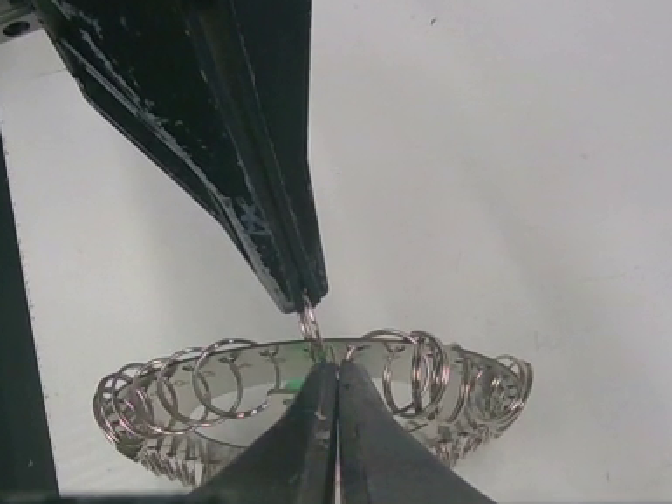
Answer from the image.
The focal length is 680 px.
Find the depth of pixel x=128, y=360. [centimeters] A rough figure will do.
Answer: 32 cm
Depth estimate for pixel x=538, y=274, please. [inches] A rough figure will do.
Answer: 13 in
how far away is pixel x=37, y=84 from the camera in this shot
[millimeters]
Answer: 422 mm
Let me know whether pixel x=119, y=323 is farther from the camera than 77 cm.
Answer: no
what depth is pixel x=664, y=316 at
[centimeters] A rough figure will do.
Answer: 32 cm
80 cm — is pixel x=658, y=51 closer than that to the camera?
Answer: yes
